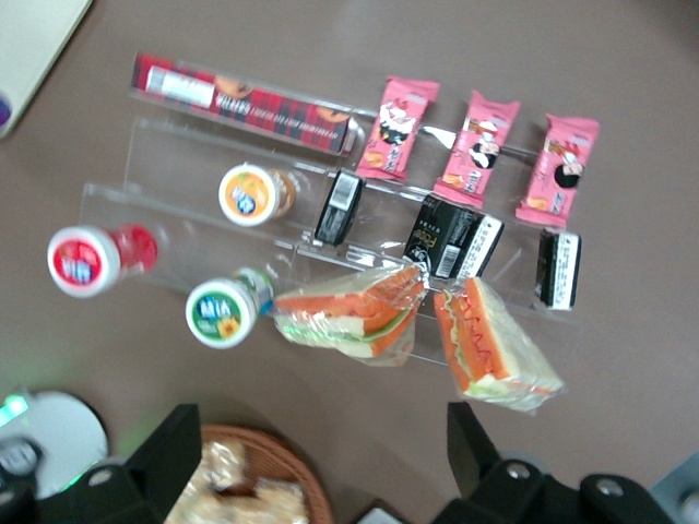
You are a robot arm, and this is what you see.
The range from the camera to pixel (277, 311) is 40cm.
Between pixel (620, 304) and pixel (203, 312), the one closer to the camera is pixel (203, 312).
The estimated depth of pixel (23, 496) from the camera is 9cm.
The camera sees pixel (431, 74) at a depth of 52cm.
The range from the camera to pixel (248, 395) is 61cm.
